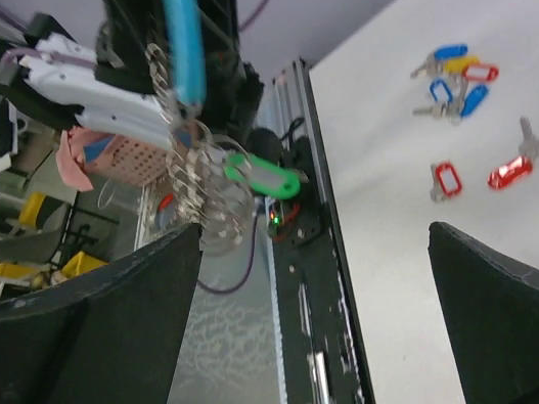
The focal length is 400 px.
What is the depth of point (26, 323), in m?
0.060
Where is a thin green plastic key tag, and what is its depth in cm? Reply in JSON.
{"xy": [275, 182], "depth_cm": 55.1}
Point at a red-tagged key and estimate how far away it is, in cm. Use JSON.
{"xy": [478, 73], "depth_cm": 50.9}
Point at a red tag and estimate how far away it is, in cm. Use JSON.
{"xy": [446, 173], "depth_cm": 48.3}
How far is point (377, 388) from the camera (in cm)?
43.7
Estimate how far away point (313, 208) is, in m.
0.599
